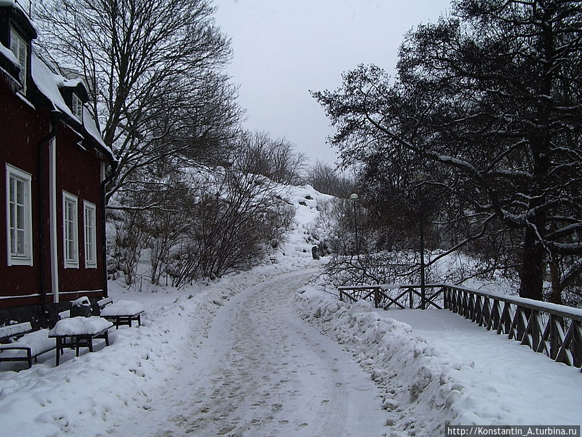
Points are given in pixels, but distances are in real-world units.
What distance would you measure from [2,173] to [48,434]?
5388 millimetres

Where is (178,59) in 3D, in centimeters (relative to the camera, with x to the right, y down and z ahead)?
(-447, -634, 1881)

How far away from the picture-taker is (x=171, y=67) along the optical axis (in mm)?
18922

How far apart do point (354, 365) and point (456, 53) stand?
9.30m

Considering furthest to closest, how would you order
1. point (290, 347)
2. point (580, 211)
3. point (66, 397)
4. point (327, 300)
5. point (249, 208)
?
point (249, 208), point (327, 300), point (580, 211), point (290, 347), point (66, 397)

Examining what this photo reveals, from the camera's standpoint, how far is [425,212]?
1367cm

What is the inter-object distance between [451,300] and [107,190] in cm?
1426

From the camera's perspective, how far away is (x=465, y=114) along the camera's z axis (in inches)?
511

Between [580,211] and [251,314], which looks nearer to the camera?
[580,211]

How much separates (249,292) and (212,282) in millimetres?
2081

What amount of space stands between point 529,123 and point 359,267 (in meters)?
8.25

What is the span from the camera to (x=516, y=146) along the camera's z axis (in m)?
12.2

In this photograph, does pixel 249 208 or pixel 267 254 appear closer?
pixel 249 208

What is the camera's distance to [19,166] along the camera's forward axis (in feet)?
30.0

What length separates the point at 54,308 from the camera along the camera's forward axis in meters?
10.3

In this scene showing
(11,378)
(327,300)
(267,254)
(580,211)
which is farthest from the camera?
(267,254)

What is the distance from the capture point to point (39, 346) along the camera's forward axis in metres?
8.20

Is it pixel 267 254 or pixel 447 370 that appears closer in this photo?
pixel 447 370

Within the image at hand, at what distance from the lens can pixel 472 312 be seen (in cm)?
1188

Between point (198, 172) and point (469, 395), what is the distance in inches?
661

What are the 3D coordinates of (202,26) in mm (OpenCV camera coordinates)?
(-3579, -7787, 19125)

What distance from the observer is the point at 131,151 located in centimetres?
1917

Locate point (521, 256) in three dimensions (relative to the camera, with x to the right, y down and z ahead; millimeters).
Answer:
(7255, 1180, 14844)
